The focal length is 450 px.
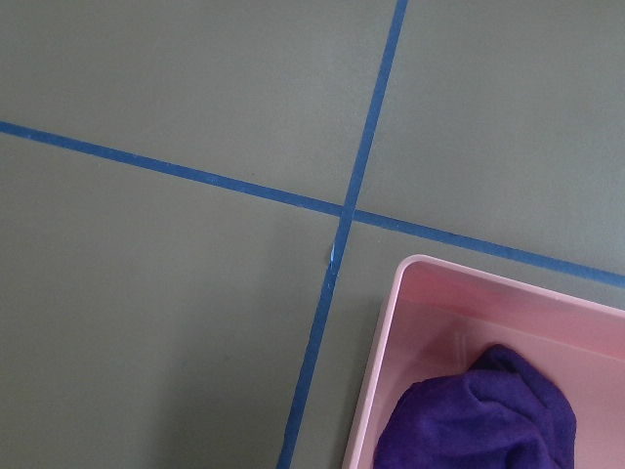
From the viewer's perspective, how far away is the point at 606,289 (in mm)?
368

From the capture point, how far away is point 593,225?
0.382 meters

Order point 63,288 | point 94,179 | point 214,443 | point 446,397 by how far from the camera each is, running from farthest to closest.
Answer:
point 94,179 > point 63,288 > point 214,443 > point 446,397

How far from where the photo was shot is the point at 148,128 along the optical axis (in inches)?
15.87

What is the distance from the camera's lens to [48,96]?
1.349 feet

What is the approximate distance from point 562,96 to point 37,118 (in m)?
0.478

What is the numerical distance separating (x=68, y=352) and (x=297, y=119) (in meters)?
0.267

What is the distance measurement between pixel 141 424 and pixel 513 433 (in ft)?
0.865

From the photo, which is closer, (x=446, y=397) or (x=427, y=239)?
(x=446, y=397)

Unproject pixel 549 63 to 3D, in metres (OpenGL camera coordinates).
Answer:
(0.222, 0.160, -0.424)

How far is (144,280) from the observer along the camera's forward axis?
1.196 ft

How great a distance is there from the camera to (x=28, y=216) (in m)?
0.380

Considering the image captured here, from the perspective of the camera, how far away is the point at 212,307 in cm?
36.0

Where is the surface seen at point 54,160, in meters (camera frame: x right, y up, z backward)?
(-0.227, 0.063, -0.394)

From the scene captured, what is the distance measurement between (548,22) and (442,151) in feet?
0.583

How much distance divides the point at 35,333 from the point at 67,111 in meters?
0.196

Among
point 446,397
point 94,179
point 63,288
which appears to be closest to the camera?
point 446,397

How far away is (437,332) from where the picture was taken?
1.169 ft

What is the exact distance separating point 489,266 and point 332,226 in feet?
0.439

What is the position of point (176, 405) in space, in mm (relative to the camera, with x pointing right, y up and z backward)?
(-103, -130, -338)

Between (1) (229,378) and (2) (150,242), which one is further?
(2) (150,242)

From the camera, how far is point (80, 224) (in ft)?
1.241

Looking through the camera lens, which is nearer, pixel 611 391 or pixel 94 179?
pixel 611 391
